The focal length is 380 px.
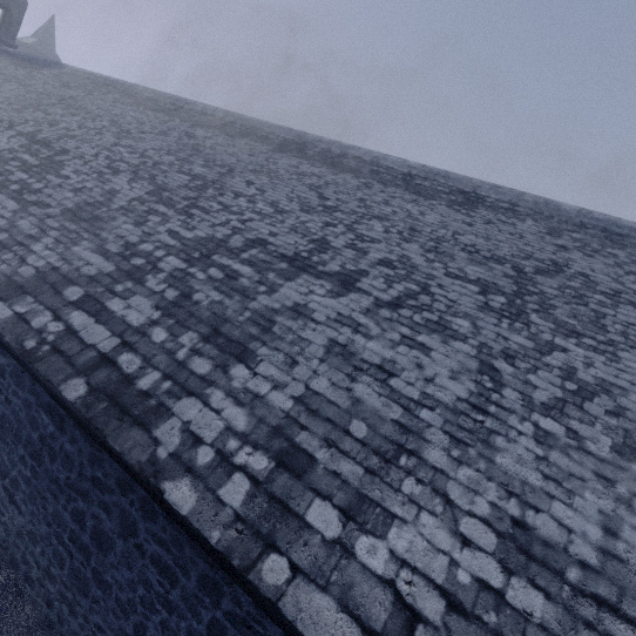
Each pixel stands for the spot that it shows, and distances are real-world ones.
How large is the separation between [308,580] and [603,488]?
314 centimetres

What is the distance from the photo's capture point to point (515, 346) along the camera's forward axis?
5337 millimetres

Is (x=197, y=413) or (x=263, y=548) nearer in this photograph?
(x=263, y=548)

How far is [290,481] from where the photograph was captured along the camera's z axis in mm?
3981

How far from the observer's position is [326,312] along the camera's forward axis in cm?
572

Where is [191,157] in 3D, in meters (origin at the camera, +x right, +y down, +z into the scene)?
(-3.47, -4.43, 10.07)

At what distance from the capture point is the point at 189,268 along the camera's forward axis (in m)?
6.42

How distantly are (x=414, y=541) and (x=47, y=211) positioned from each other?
28.8 feet

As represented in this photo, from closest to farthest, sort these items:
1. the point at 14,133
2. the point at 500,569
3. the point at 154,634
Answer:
the point at 500,569 < the point at 154,634 < the point at 14,133

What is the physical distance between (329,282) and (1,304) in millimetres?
5047

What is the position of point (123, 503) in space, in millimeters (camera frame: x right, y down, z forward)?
(-2188, 2080, 4314)

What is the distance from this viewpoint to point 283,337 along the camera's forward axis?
533 cm

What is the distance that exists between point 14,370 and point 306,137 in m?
9.21

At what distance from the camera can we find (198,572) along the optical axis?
3.84 metres

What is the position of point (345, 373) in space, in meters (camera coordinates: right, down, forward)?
(0.36, 0.71, 4.92)

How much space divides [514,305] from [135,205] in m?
7.69

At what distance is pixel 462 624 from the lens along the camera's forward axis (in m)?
3.24

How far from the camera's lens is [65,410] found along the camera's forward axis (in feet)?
15.0

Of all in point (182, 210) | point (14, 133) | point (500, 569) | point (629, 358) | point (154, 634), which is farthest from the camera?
point (14, 133)

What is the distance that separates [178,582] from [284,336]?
2.96 meters

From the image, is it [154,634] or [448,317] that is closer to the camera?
[154,634]

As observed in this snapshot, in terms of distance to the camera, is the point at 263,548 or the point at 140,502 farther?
the point at 140,502

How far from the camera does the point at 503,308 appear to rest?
5939mm
